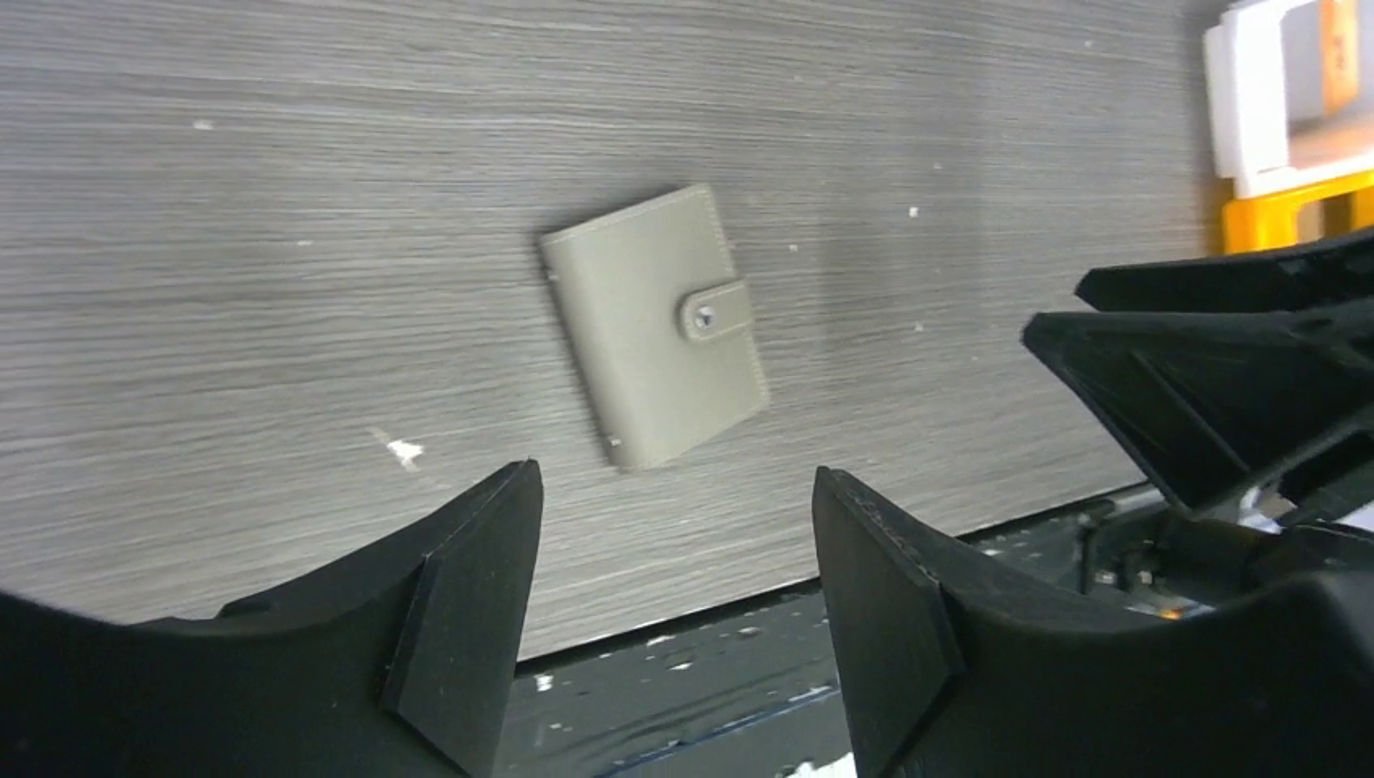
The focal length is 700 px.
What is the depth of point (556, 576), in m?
0.304
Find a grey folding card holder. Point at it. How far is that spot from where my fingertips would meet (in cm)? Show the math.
Where the fingertips would meet: pixel (671, 477), depth ≈ 14.9 cm
Grey folding card holder: pixel (650, 292), depth ≈ 28.7 cm
Forward = object depth - fingertip depth = 28.7 - 14.9 = 13.8 cm
Right of the fingertips ≈ -1.2 cm
Down from the fingertips ≈ -5.9 cm
Straight-line distance = sqrt(forward^2 + right^2 + down^2) = sqrt(13.8^2 + (-1.2)^2 + (-5.9)^2) = 15.1 cm
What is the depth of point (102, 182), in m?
0.215
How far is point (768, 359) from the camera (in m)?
0.339
